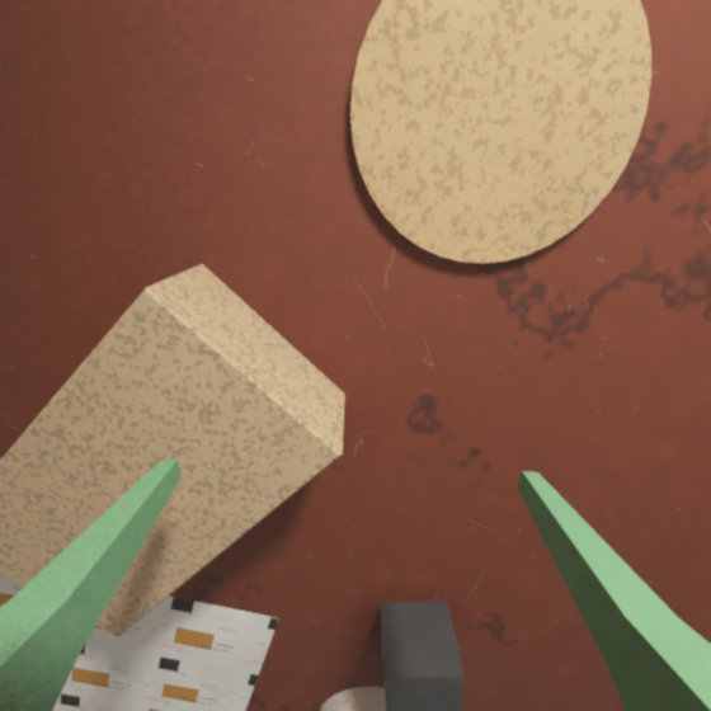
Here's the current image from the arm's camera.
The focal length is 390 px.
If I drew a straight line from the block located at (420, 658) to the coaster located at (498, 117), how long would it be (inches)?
9.5 in
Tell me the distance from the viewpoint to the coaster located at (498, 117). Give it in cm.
13.0 cm
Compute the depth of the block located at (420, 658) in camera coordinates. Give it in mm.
195 mm
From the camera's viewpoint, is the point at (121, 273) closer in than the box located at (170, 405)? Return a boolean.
false
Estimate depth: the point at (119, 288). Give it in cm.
15.5 cm
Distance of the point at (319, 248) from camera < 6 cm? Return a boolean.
false
